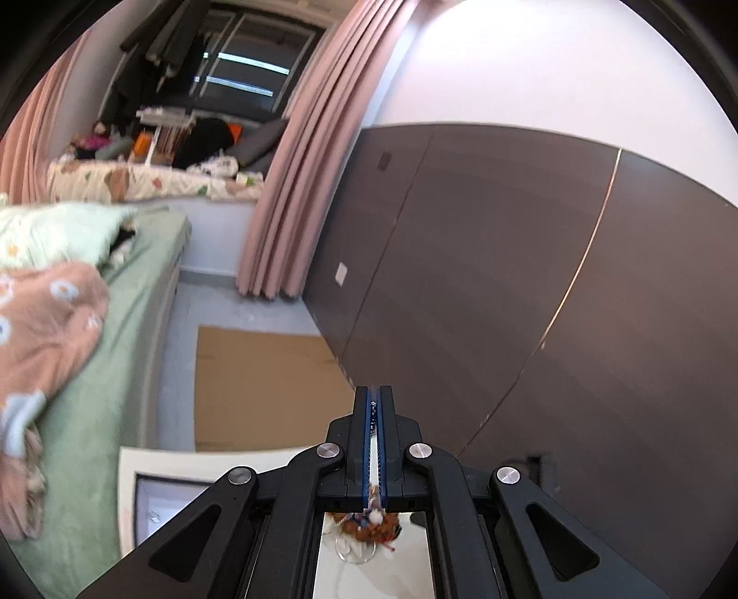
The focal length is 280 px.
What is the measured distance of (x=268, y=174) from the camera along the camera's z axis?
128.3cm

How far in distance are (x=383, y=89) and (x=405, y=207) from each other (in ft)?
3.22

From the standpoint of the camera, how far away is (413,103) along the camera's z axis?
3.569ft

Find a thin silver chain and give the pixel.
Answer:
[375, 455]

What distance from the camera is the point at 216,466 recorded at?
29.2 cm

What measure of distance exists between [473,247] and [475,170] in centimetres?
26.8

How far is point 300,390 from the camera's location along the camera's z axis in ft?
3.65

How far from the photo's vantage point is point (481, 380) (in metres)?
0.72

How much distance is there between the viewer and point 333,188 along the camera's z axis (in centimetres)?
156.2

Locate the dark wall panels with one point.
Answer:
[507, 276]

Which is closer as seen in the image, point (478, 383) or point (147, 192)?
point (478, 383)

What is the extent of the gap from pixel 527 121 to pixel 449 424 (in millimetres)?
967

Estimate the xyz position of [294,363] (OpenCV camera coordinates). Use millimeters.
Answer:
(-349, 195, 1245)

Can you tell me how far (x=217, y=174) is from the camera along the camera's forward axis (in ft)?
4.29

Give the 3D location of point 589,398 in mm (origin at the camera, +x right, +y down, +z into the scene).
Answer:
(477, 170, 469)

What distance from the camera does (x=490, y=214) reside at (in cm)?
73.3

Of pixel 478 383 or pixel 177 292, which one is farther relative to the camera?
pixel 177 292

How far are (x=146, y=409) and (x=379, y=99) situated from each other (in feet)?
6.04

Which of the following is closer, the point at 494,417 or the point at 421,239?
the point at 494,417
